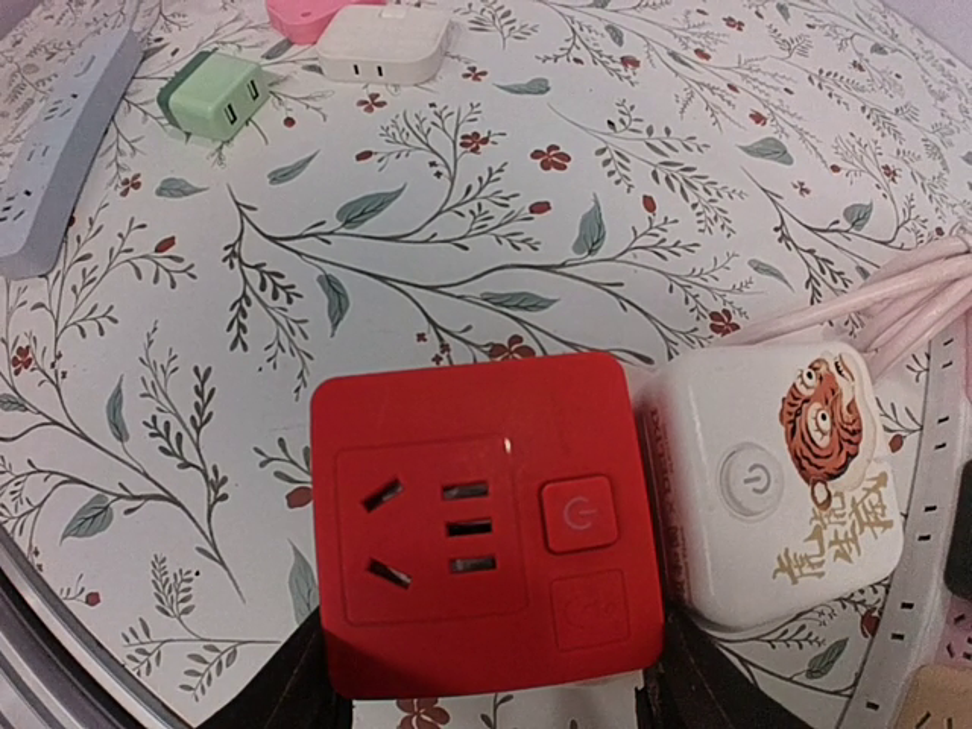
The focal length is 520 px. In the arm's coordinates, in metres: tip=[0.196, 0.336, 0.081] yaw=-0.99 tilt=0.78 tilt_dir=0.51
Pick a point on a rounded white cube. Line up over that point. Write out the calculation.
Rounded white cube: pixel (775, 486)
Where the gripper would land: (494, 629)
Error right in the image ≈ 0.053 m
Error up in the image ≈ 0.024 m
Image right, in the arm's axes = (cos(yaw), sin(yaw)) = (cos(-0.99), sin(-0.99)) = (0.549, -0.836)
Image up, in the arm's axes = (-sin(yaw), cos(yaw)) = (0.836, 0.549)
Move = error right × image right + error up × image up = 0.053 × (0.549, -0.836) + 0.024 × (0.836, 0.549) = (0.049, -0.031) m
Goal = tip + move = (0.196, 0.336) + (0.049, -0.031) = (0.245, 0.305) m
Length of the move = √(0.049² + (-0.031)²) = 0.058 m
Lined up to begin with (within 0.02 m)? 0.058 ≥ 0.02, so no
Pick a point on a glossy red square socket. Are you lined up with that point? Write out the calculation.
Glossy red square socket: pixel (486, 538)
Where the gripper would land: (494, 629)
Error right in the image ≈ -0.002 m
Error up in the image ≈ 0.018 m
Image right, in the arm's axes = (cos(yaw), sin(yaw)) = (cos(-0.99), sin(-0.99)) = (0.549, -0.836)
Image up, in the arm's axes = (-sin(yaw), cos(yaw)) = (0.836, 0.549)
Move = error right × image right + error up × image up = -0.002 × (0.549, -0.836) + 0.018 × (0.836, 0.549) = (0.014, 0.012) m
Goal = tip + move = (0.196, 0.336) + (0.014, 0.012) = (0.210, 0.348) m
Length of the move = √(0.014² + 0.012²) = 0.018 m
Lined up (within 0.02 m)? 0.018 < 0.02, so yes
